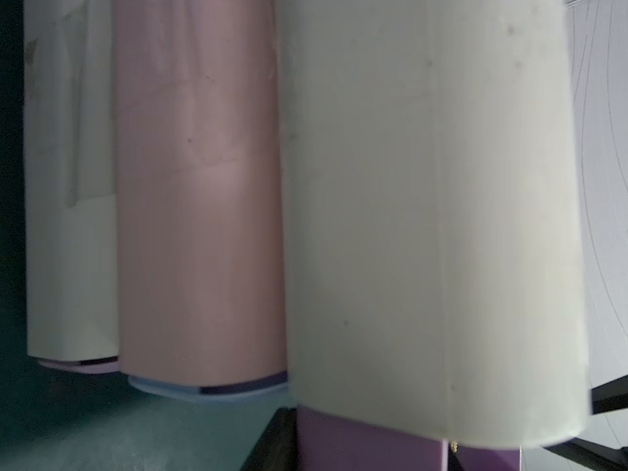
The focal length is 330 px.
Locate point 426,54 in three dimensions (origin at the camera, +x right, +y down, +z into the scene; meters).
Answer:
(0.020, -0.030, 0.057)

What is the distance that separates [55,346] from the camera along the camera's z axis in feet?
0.412

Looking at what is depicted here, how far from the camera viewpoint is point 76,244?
0.121 m

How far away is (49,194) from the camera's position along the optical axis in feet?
0.419

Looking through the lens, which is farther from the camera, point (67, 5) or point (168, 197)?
point (67, 5)

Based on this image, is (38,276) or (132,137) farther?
(38,276)

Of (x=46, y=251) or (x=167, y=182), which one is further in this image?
(x=46, y=251)

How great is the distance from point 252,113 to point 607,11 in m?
0.808

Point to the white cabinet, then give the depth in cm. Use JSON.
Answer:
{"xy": [423, 214], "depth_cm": 5.6}

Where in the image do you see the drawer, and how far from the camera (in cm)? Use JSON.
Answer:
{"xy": [348, 460], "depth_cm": 6.5}

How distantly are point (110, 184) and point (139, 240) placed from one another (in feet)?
0.102

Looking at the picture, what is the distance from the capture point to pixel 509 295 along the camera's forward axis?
0.171 feet

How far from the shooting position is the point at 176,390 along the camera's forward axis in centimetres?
9.0

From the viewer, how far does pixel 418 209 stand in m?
0.057

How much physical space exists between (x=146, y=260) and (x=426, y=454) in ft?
0.264

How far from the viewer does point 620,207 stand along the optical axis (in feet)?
1.731

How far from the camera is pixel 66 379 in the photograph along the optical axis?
0.577 ft

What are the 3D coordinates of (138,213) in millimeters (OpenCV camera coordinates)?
(-47, -5, 96)
